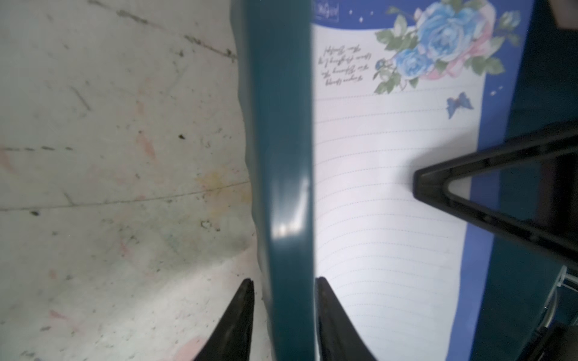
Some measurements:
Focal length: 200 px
**Question:** How far is the blue-bordered stationery paper at pixel [416, 64] from the end of the gripper fingers? Answer in a sentence.
**Answer:** From the fingertips, the distance to the blue-bordered stationery paper at pixel [416, 64] comes to 4.9 in.

